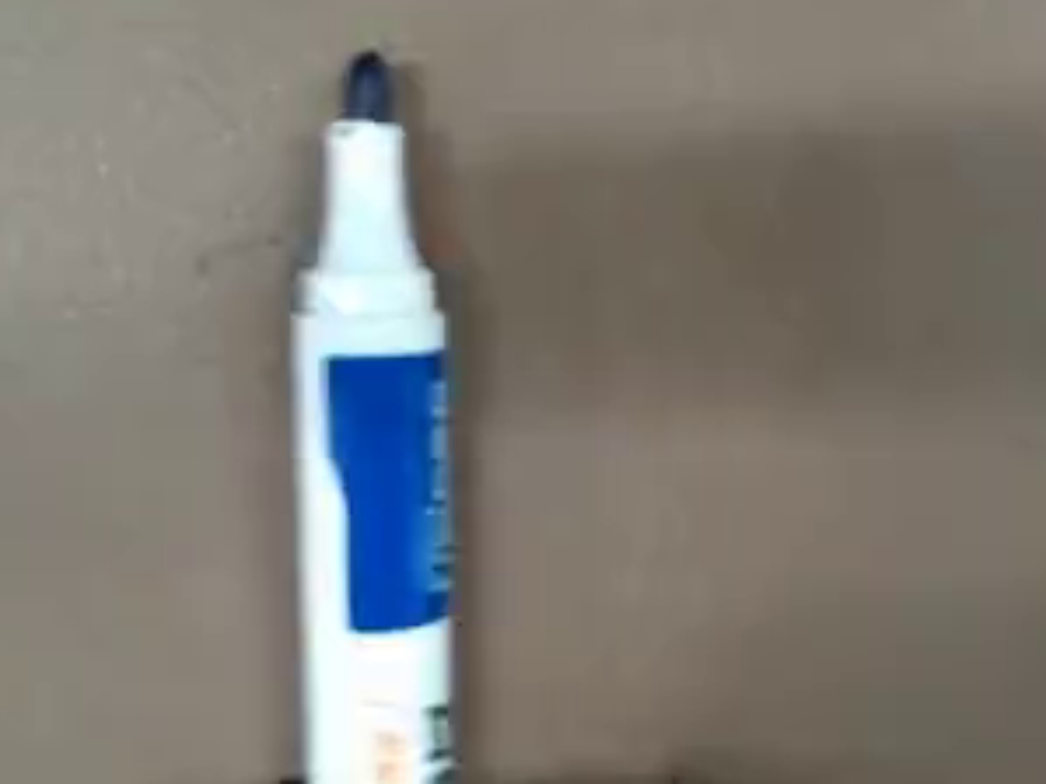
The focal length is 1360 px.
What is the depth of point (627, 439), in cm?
14.7
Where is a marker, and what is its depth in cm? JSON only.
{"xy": [369, 323], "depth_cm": 13.0}
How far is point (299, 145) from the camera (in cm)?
14.4
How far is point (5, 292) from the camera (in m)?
0.146
